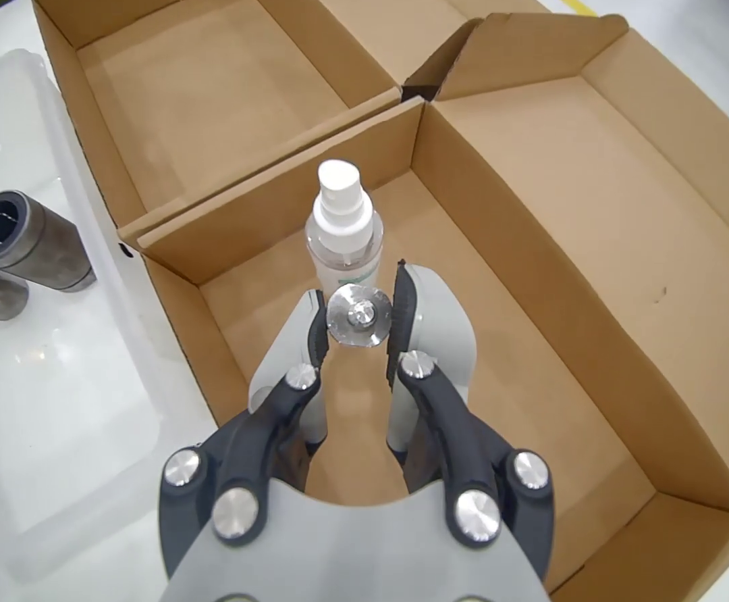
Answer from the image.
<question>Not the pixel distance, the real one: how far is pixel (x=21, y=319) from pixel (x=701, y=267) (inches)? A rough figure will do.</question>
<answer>Around 20 in, point to point.</answer>
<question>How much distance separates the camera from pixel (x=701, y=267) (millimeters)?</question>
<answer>211 mm or so.</answer>
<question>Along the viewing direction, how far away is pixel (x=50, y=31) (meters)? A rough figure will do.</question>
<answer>The camera is 0.26 m from pixel (x=50, y=31).</answer>
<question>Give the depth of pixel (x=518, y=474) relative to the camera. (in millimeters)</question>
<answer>It's about 69 mm away.</answer>
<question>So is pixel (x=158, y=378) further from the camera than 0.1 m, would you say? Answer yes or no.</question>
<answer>yes</answer>
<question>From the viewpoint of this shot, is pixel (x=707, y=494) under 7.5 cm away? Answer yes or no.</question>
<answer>no</answer>
